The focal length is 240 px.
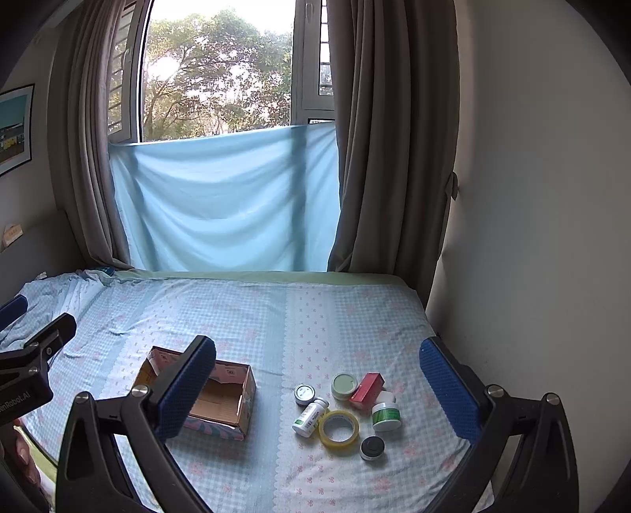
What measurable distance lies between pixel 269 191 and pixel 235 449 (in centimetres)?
103.1

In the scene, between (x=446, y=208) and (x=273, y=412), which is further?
(x=446, y=208)

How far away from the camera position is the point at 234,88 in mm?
849

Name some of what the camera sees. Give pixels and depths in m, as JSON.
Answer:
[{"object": "yellow tape roll", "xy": [339, 428], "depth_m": 0.506}, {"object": "black-capped jar", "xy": [372, 448], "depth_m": 0.421}, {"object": "green-lidded jar", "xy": [344, 386], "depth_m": 0.576}, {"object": "bed", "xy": [276, 316], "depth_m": 0.840}, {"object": "small round tin", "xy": [305, 395], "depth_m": 0.556}, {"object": "red box", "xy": [368, 389], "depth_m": 0.553}]

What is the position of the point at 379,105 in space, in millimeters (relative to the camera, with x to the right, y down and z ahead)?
(219, -570, 672)

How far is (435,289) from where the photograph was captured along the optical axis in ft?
3.385

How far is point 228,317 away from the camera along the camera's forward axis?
0.825 metres

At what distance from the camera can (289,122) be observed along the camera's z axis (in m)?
0.946

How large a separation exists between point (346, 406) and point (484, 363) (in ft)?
1.634

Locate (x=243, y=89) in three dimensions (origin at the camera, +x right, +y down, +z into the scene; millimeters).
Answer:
(-334, -843, 855)

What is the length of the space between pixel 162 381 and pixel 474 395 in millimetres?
119

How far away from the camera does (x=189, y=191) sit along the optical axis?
1063mm

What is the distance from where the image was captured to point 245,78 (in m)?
0.823

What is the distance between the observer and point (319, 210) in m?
1.145

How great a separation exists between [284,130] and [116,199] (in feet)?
3.356

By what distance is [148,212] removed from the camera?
3.614 ft

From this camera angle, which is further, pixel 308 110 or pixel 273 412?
pixel 308 110

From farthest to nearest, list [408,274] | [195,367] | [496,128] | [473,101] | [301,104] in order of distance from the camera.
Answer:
[408,274], [301,104], [473,101], [496,128], [195,367]
